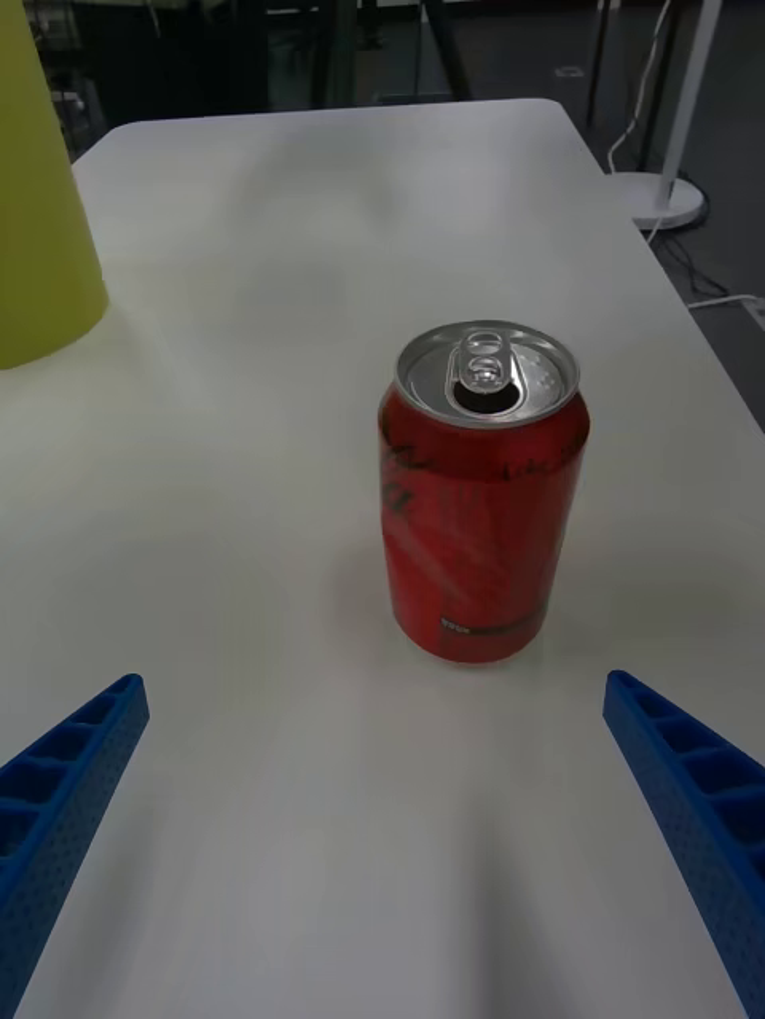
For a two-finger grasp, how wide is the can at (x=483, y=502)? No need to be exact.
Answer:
6 centimeters.
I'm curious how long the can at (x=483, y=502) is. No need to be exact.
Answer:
13 centimeters.
